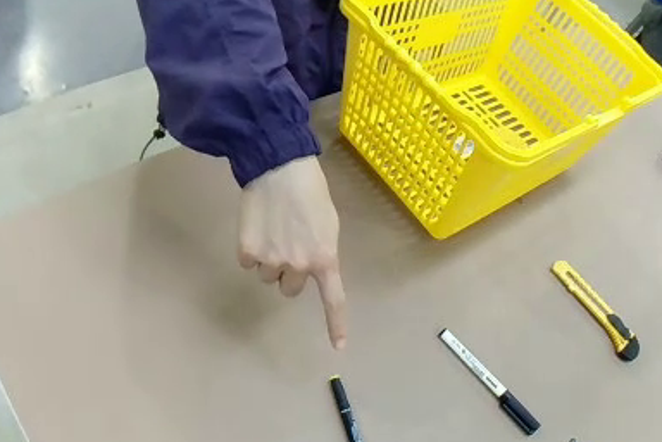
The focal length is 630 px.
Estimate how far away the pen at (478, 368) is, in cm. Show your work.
Real span ≈ 13.7 cm
Edge pixels: (443, 329), (534, 430)
Apparent span = √((534 − 443)² + (430 − 329)²) = 136 px
Distance from the camera = focal length × real span / apparent span = 630 × 13.7 / 136 = 63.5 cm
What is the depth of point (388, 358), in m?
0.59
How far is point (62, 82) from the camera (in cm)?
182.0
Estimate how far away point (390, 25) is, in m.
0.65
